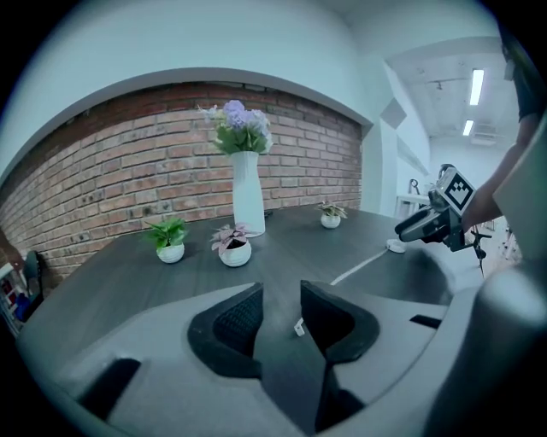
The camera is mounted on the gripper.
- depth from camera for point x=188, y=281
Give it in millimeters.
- Estimated at 189 mm.
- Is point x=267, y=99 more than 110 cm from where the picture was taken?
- No
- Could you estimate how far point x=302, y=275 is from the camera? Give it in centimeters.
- About 20.6 cm from the camera.
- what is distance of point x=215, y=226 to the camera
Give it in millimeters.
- I'd estimate 473 mm.
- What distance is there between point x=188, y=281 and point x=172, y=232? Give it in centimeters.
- Estimated: 11.0 cm.
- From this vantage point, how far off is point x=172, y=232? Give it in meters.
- Approximately 0.226 m.
